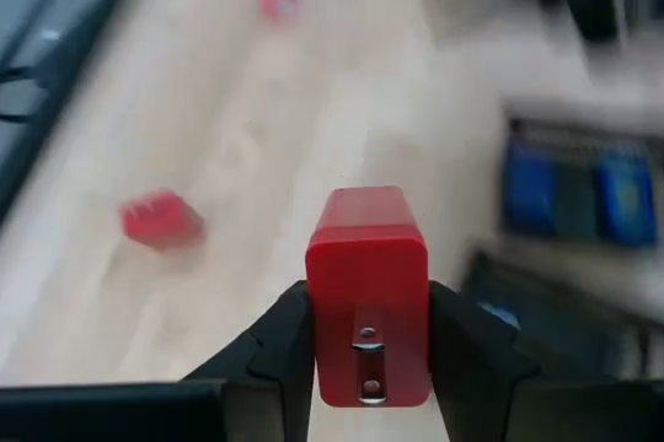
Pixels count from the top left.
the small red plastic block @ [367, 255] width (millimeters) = 27
